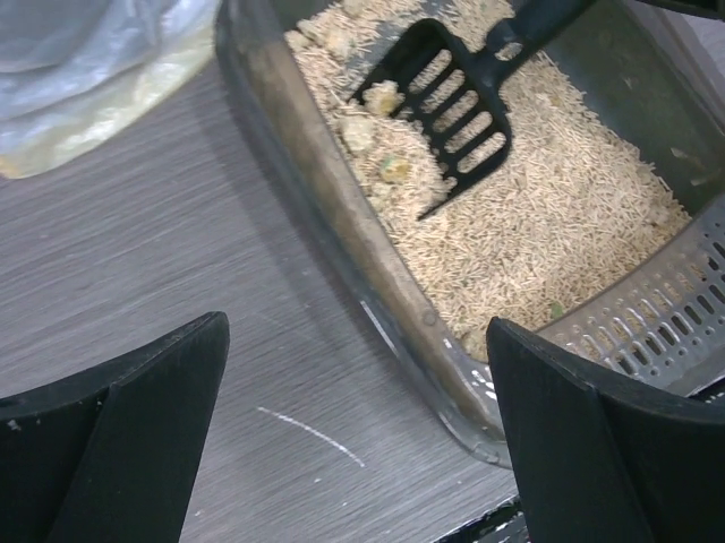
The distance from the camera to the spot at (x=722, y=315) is 24.0 centimeters.
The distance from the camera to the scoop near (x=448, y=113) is 27.3 centimeters.
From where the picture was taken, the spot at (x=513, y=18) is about 22.3 centimeters away.
